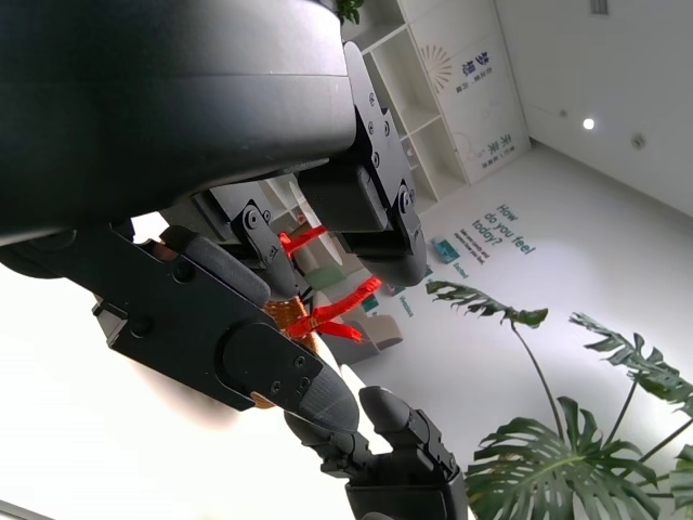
Q1. depth from camera for point [636, 235]
In cm, please. Just the number.
A1. 296.9

Q2. From the camera, how far is point [197, 462]? In cm, please. Just the number.
A2. 30.0

Q3. Which has the larger distance to the camera, point [515, 40] or point [375, 244]?
A3. point [515, 40]

Q4. I'm trying to figure out if point [37, 424] or point [512, 47] is closer to the camera. Which?
A4. point [37, 424]

